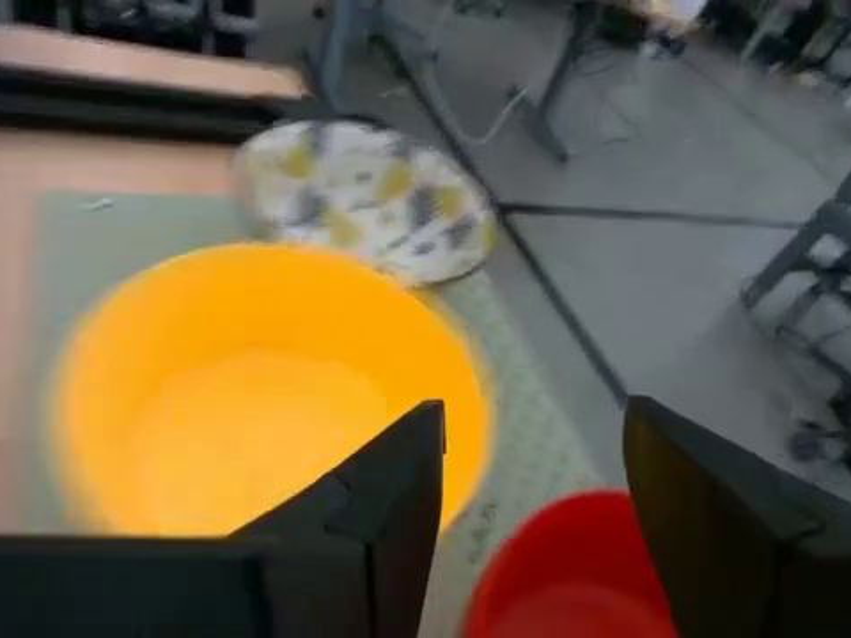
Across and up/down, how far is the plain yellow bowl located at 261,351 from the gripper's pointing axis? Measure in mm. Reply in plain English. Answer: The alignment correction needed for the plain yellow bowl located at 261,351 in the gripper's frame is 90 millimetres to the left and 29 millimetres down.
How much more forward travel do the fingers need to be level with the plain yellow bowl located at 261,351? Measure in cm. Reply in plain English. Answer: Along the tool axis, the plain yellow bowl located at 261,351 sits beyond the tool tip by 10.0 centimetres.
